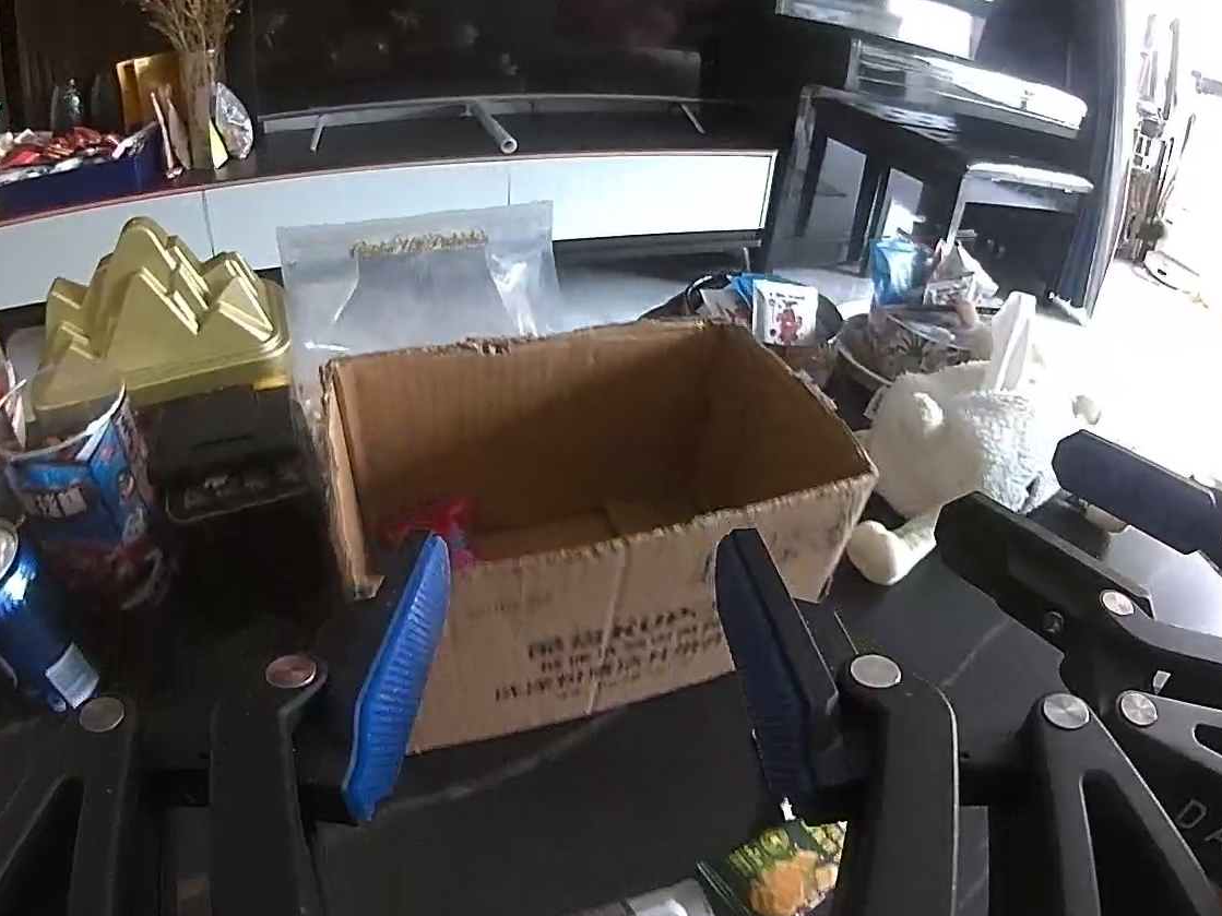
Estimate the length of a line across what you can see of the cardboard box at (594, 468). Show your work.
True span ≈ 20.2 cm
Edge pixels: (568, 334), (640, 699)
Apparent span = √((640 - 568)² + (699 - 334)²) = 372 px
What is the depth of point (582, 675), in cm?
29.7
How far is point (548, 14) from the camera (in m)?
1.468
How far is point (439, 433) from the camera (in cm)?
37.0
